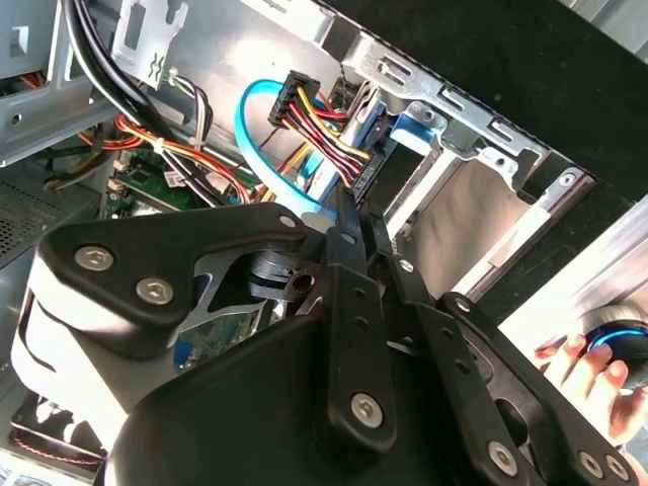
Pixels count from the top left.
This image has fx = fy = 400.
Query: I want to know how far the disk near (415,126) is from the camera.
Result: about 15.7 centimeters
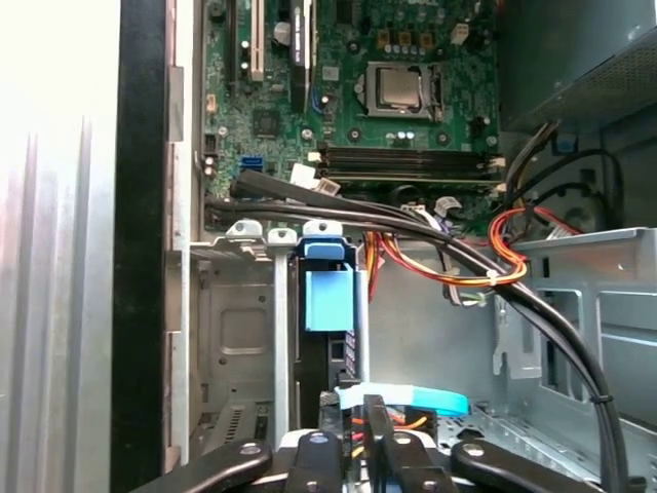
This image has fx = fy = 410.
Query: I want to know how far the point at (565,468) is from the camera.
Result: about 22.2 centimeters
